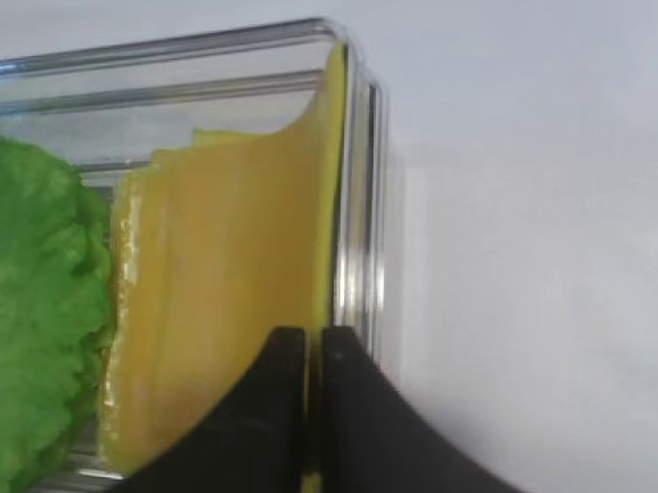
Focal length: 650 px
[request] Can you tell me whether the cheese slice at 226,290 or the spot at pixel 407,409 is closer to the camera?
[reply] The spot at pixel 407,409
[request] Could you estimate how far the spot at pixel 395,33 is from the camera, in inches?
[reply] 8.4 in
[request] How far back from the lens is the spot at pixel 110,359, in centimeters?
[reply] 18.8 cm
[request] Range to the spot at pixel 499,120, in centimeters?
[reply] 19.9 cm
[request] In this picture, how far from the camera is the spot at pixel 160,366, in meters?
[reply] 0.181 m
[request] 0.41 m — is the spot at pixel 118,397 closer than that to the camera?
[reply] Yes
